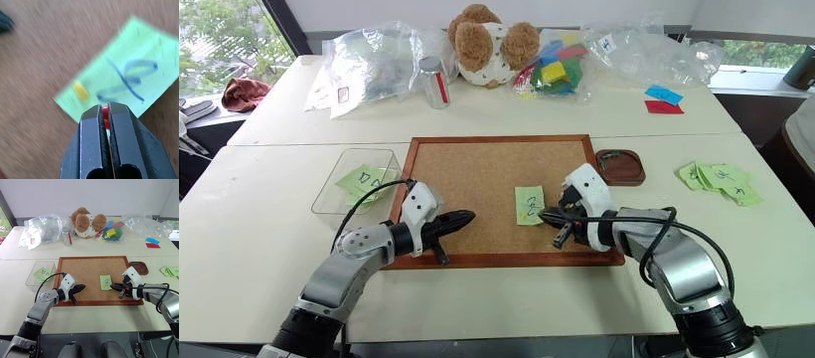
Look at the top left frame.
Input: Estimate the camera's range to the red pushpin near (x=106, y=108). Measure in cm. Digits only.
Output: 10.5
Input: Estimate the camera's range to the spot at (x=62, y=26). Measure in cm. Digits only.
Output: 17.4
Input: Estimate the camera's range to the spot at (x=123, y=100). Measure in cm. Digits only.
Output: 13.3
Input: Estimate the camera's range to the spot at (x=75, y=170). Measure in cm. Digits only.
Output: 6.5
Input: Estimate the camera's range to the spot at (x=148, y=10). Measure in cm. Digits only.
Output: 16.7
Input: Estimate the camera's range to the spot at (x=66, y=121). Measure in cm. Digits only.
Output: 13.3
